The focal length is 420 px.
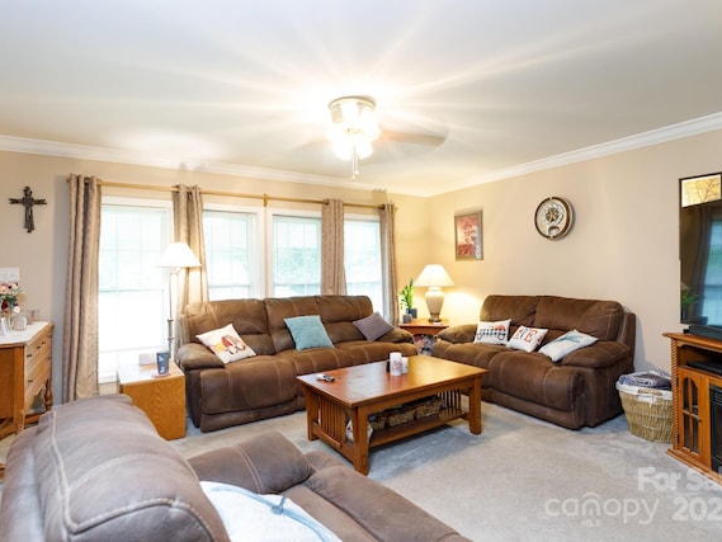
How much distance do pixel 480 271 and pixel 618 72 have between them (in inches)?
123

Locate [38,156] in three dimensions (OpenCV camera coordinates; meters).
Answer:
(-2.92, -1.03, 3.81)

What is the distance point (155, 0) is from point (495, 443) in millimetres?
3357

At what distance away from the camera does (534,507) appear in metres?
2.30

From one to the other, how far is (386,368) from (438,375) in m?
0.45

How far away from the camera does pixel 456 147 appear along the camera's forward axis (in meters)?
4.09

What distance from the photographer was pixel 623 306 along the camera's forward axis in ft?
13.0

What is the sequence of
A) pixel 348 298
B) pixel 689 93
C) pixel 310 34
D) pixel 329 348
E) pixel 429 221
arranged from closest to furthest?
1. pixel 310 34
2. pixel 689 93
3. pixel 329 348
4. pixel 348 298
5. pixel 429 221

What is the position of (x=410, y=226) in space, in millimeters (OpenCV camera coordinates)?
(729, -651, 6141)

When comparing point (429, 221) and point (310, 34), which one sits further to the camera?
point (429, 221)

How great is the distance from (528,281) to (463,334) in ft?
3.35

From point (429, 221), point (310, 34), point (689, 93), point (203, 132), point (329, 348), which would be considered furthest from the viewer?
point (429, 221)

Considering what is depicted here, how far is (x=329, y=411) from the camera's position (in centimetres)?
304

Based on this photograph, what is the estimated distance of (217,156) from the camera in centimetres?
434

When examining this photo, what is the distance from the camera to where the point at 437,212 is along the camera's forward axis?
618 cm

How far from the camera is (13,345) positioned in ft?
8.48

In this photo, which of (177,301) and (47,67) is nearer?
(47,67)

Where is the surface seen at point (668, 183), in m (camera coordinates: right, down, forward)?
(2.68, -0.76, 3.64)

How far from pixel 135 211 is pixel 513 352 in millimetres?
3991

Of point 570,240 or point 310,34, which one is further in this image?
point 570,240

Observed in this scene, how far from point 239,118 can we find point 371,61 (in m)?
1.31

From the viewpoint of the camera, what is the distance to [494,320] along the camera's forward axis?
4.77 metres

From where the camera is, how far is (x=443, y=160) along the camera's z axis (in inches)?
179
